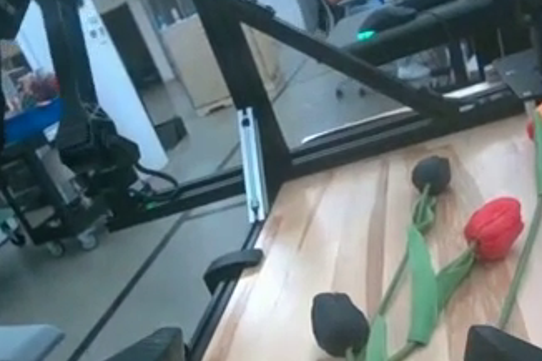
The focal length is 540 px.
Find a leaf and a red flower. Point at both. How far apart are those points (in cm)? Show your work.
Leaf: pixel (423, 273), depth ≈ 37.3 cm
Red flower: pixel (496, 223), depth ≈ 38.0 cm
Difference in the image plane ≈ 6.4 cm
Depth difference = 38.0 - 37.3 = 0.7 cm
Distance = √(difference in the image plane² + depth difference²) = √(6.4² + 0.7²) = 6.4 cm
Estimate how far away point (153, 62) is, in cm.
536.1
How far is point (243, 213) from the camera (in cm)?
76.9
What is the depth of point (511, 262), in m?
0.380
